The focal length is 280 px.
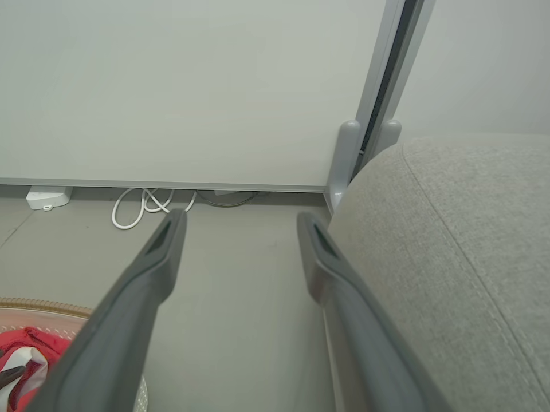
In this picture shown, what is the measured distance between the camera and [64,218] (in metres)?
0.61

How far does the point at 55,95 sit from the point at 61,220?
0.956ft

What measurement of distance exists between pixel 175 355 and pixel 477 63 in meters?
0.70

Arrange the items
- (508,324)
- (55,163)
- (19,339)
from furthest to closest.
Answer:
(55,163)
(19,339)
(508,324)

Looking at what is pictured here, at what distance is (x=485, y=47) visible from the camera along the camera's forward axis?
0.49m

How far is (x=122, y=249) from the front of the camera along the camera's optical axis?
0.56 m

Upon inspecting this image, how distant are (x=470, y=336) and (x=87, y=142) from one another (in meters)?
0.66

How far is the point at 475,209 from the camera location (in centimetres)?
21.0

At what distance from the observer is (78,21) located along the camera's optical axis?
15.85 inches

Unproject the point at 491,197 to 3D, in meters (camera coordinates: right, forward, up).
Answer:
(0.156, 0.215, 0.006)

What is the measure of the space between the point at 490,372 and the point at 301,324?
0.37m

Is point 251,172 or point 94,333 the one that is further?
point 251,172

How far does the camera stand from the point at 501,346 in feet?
0.49

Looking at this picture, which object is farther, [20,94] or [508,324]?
[20,94]

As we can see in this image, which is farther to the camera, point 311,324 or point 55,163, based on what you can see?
point 55,163

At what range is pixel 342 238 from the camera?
1.078ft

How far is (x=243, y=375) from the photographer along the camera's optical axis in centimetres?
41.7

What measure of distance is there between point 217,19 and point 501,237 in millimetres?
455

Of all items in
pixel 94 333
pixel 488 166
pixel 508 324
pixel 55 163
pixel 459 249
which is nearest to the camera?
pixel 94 333

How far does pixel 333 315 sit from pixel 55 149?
692 mm

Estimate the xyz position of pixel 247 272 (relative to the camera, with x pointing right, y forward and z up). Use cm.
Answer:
(-5.5, 55.7, -13.2)

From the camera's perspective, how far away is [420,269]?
20.5 cm

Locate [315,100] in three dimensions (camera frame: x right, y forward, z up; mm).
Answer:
(73, 525, 195)
